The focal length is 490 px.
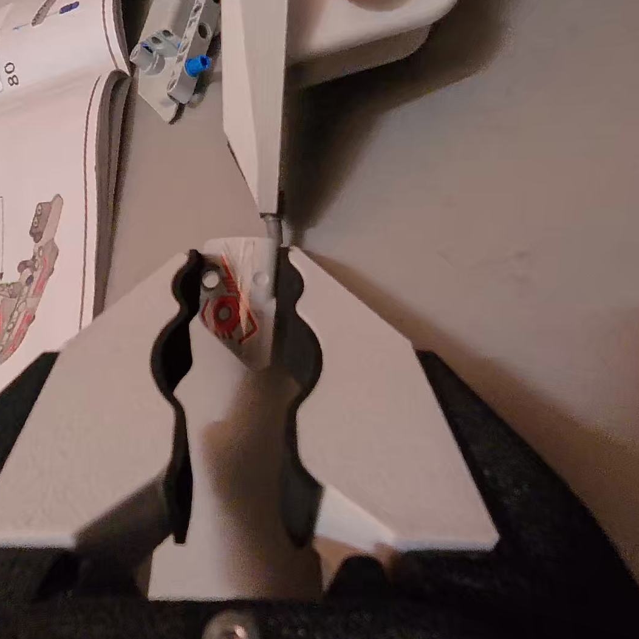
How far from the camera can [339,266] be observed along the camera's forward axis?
151 millimetres

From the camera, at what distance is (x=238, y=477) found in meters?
0.143

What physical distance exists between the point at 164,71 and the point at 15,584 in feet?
0.631

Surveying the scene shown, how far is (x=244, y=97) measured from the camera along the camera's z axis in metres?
0.122

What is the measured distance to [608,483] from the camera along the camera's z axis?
0.122m

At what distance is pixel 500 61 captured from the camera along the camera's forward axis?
0.153 m

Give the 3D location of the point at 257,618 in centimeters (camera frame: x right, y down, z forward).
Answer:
(-0.7, 3.2, 5.3)

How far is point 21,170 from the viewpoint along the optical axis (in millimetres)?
184

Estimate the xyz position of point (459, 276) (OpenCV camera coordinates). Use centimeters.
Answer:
(3.6, -1.2, 14.1)

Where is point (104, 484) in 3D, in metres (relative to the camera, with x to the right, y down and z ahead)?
(-0.031, 0.024, 0.066)

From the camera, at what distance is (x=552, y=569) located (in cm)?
6.7

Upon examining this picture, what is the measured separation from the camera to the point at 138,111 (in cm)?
19.2

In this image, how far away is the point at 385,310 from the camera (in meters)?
0.144
